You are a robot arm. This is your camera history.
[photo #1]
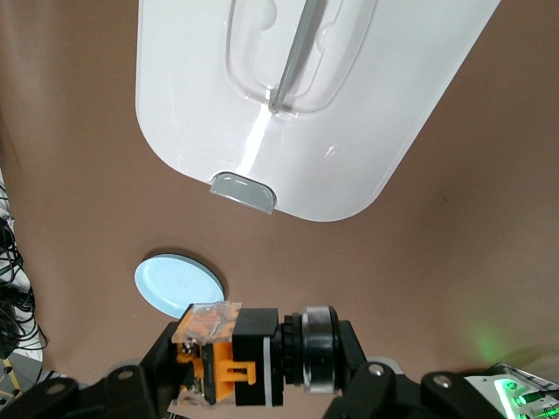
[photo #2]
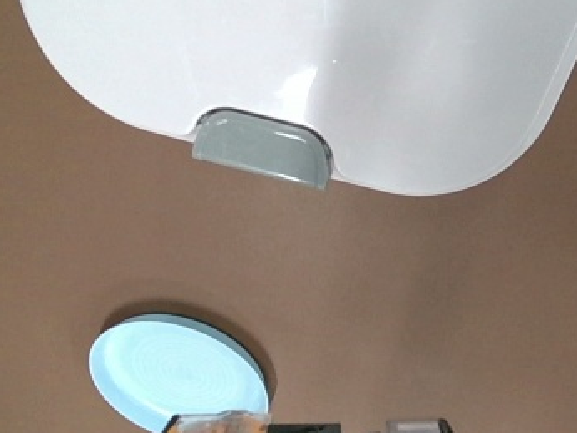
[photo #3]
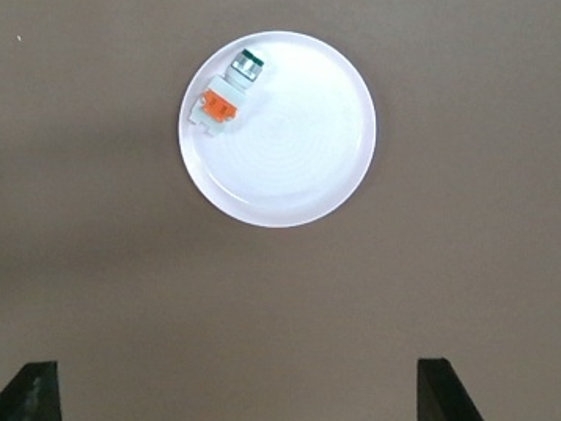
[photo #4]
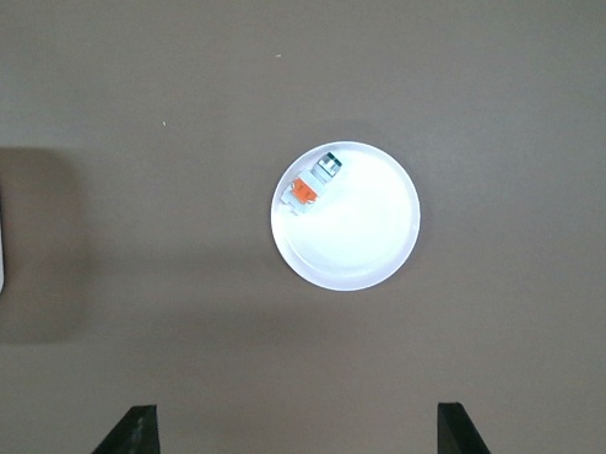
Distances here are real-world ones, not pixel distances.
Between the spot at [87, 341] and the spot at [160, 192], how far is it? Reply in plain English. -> That's roughly 9 inches.
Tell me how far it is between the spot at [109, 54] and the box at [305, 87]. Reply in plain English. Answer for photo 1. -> Around 12 inches, point to point.
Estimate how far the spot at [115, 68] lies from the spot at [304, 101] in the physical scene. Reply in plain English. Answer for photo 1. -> It's about 12 inches.
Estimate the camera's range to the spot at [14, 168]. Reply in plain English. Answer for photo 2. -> Roughly 22 inches from the viewpoint.
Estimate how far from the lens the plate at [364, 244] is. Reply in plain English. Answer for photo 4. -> Roughly 24 inches from the viewpoint.
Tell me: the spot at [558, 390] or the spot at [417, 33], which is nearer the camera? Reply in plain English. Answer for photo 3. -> The nearer one is the spot at [417, 33].
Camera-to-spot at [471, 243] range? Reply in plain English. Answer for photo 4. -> Roughly 23 inches from the viewpoint.
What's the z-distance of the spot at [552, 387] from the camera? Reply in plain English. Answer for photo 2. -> 23 inches.
